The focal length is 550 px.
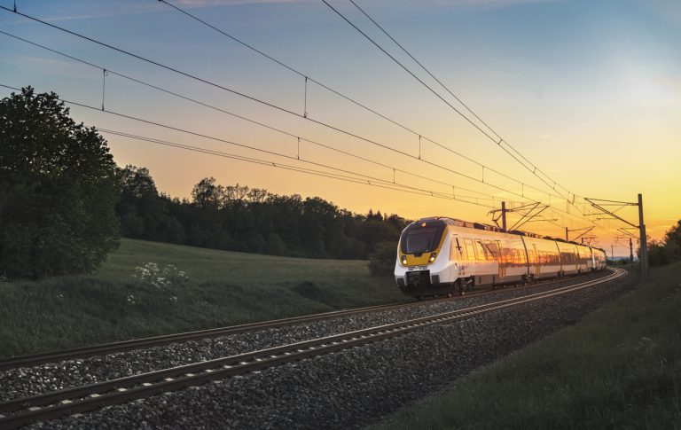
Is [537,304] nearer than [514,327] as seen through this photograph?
No

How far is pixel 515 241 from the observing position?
36438 mm

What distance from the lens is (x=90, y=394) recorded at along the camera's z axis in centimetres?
854

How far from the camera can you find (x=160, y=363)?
11305 millimetres

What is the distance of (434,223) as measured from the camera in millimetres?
26531

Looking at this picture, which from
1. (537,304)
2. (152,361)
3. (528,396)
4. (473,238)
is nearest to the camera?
(528,396)

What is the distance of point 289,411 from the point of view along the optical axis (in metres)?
8.47

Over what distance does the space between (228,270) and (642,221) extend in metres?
37.6

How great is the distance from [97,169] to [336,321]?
1493 cm

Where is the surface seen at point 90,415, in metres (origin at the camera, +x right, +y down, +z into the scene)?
(-3.38, 2.70, 7.38)

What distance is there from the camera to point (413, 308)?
71.7ft

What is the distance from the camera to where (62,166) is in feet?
82.1

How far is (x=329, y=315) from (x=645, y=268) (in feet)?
108

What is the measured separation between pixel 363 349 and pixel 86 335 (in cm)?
846

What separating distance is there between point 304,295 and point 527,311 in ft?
36.8

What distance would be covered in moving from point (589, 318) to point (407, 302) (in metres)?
10.3

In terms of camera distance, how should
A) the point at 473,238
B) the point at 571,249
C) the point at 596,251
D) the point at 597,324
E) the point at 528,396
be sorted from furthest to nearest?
the point at 596,251 → the point at 571,249 → the point at 473,238 → the point at 597,324 → the point at 528,396

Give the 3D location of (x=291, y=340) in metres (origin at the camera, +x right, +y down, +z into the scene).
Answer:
(-1.28, 3.27, 14.22)

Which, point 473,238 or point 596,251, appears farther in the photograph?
point 596,251

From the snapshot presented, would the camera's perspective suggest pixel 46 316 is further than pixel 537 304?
No

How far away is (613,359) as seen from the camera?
9.09 m

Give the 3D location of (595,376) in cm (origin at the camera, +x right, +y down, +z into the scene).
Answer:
(375, 237, 805)

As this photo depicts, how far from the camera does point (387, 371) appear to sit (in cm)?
1136
